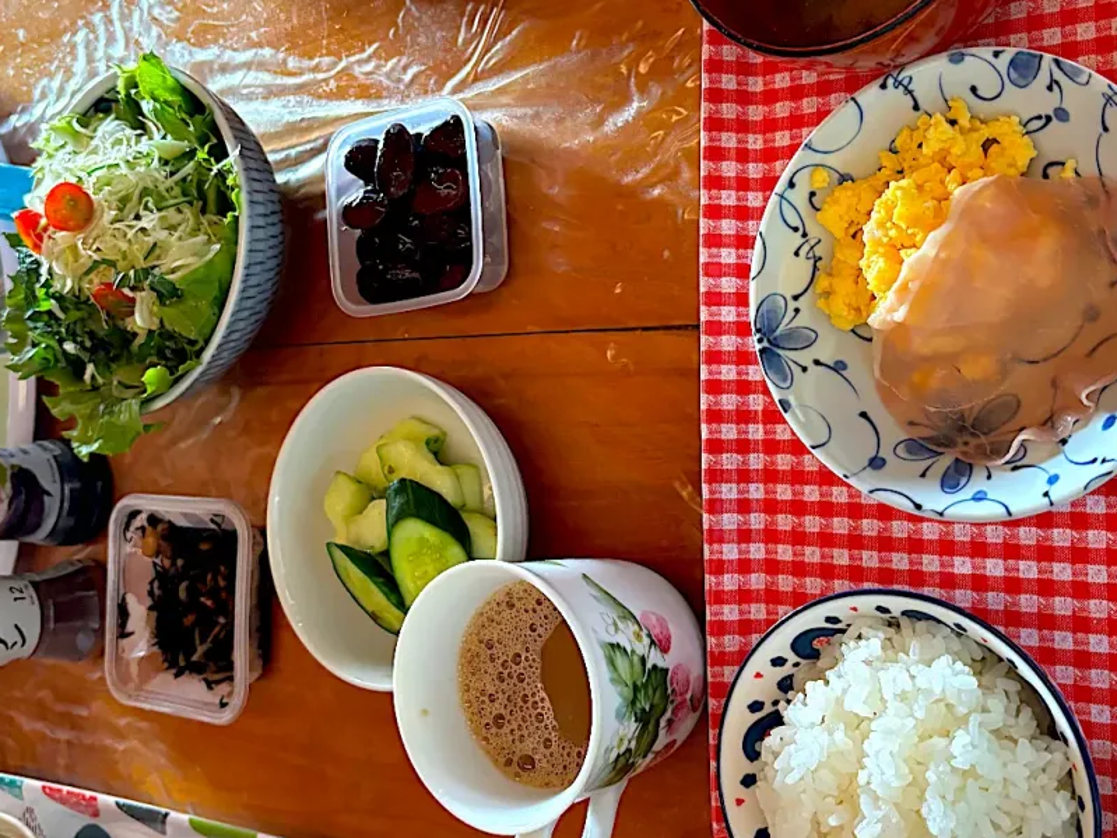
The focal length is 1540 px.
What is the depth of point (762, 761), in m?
0.459
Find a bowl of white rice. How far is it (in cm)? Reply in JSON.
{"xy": [909, 798], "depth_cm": 43.4}
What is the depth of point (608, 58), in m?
0.565
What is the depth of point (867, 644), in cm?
45.1
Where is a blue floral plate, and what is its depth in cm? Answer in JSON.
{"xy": [845, 357], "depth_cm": 47.0}
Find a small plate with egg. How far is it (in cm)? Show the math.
Location: (980, 284)
Opposite edges: (863, 491), (1102, 76)
Size in the image = sqrt((1102 - 863)^2 + (491 - 76)^2) = 479 px
Actual size: about 13.9 cm
Depth = focal length * actual size / size in the image = 1540 * 13.9 / 479 = 44.7 cm
